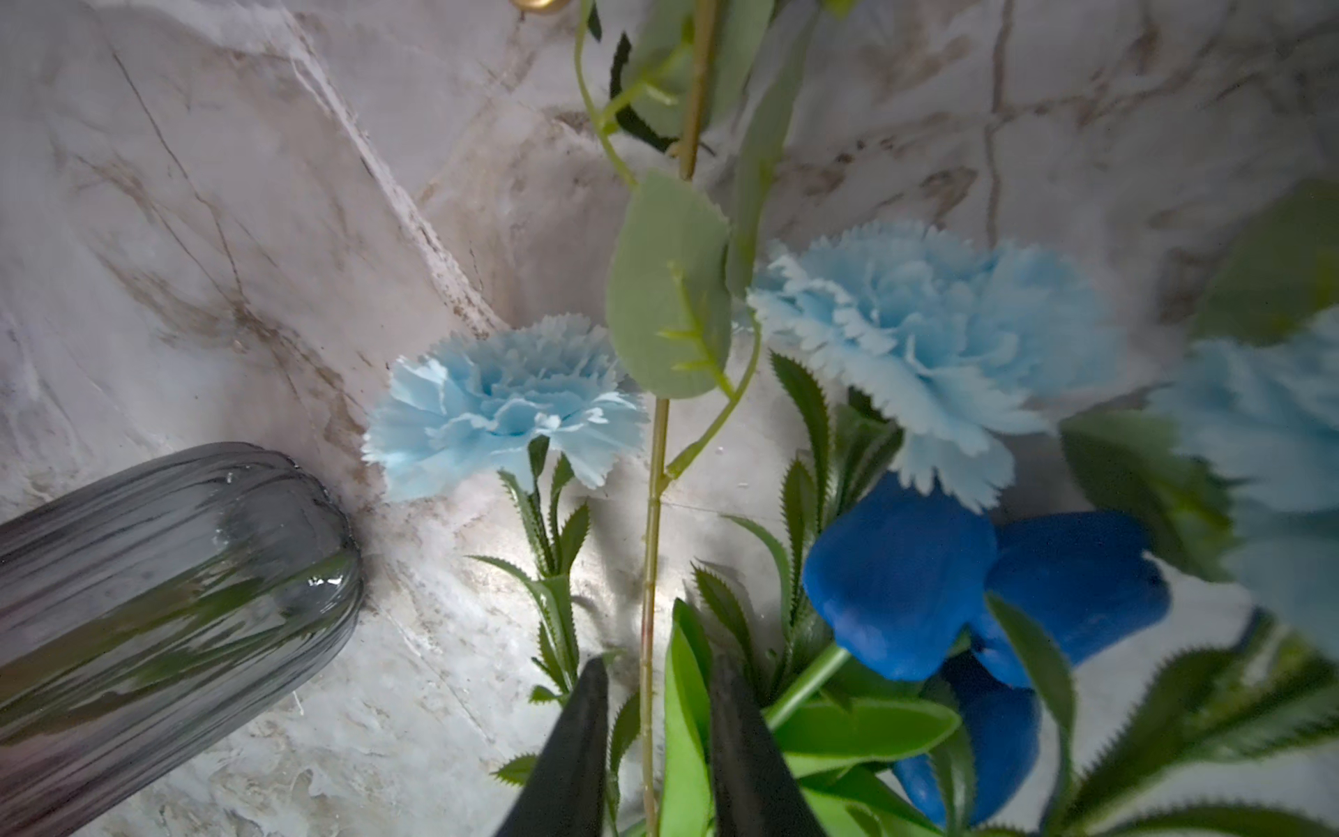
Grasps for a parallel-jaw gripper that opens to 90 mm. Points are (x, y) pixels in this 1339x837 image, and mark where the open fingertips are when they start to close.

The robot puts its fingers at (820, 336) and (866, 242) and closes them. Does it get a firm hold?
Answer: No

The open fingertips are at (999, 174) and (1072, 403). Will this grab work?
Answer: Yes

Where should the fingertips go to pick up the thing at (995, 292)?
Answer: [[795, 398], [899, 164]]

